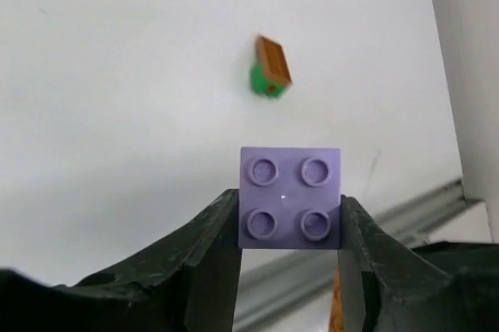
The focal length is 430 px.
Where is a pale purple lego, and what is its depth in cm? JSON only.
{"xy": [289, 184], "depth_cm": 13.8}
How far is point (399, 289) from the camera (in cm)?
6.8
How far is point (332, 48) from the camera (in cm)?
57.1
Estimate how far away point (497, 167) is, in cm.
75.9
